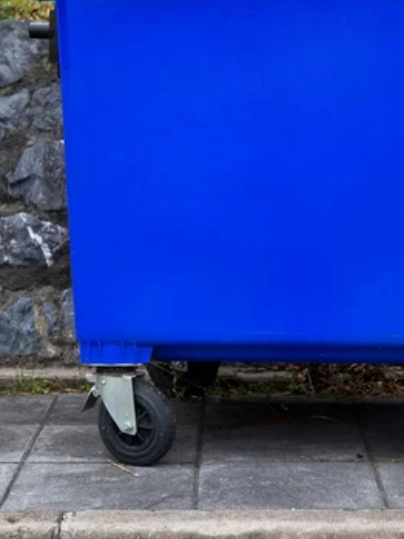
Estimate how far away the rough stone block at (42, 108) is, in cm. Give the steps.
Edge pixels: (54, 82), (54, 133)
Physical size ≈ 19.9 cm
Size in pixels = 133 - 82 = 51 px
Focal length ≈ 1360 px
Distance from the camera = focal length × physical size / size in pixels = 1360 × 19.9 / 51 = 530.7 cm
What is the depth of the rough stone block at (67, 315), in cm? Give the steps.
Edge pixels: (66, 289), (69, 342)
Physical size ≈ 20.5 cm
Size in pixels = √((69 - 66)² + (342 - 289)²) = 53 px
Distance from the camera = focal length × physical size / size in pixels = 1360 × 20.5 / 53 = 526.0 cm
